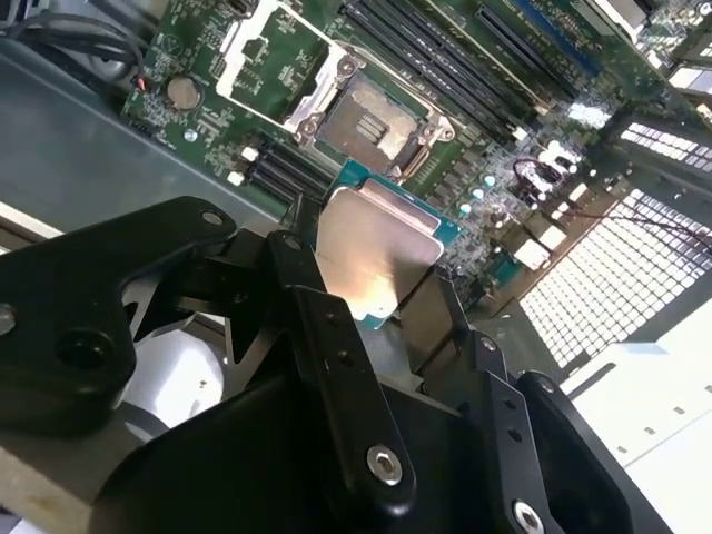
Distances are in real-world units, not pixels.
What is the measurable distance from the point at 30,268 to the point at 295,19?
0.832 ft

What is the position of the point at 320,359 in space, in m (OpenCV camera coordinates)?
(-0.006, 0.016, 0.076)

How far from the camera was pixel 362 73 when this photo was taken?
0.28m

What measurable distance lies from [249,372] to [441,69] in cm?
25.2

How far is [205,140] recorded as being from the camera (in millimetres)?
305

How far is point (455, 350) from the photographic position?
120 mm

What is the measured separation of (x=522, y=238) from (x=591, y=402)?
0.12m

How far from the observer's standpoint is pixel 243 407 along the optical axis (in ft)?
0.23

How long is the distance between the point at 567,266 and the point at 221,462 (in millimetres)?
302

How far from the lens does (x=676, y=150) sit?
0.26 meters

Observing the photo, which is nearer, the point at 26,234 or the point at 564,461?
the point at 564,461

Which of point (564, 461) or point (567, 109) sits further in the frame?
point (567, 109)

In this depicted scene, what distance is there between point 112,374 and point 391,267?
0.324 ft

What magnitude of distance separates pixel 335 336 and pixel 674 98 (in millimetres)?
264

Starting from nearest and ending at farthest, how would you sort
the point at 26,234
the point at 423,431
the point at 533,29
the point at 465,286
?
the point at 423,431 < the point at 26,234 < the point at 533,29 < the point at 465,286

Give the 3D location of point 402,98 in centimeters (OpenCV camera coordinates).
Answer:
(3.2, -11.3, 29.5)

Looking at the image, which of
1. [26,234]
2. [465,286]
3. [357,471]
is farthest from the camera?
[465,286]

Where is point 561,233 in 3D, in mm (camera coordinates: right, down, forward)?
(151, -24, 320)

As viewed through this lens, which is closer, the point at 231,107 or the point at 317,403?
the point at 317,403

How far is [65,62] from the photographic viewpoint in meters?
0.29

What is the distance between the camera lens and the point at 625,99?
0.981 feet

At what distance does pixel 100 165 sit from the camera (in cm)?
30.2

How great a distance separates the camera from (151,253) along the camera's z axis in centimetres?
8.5
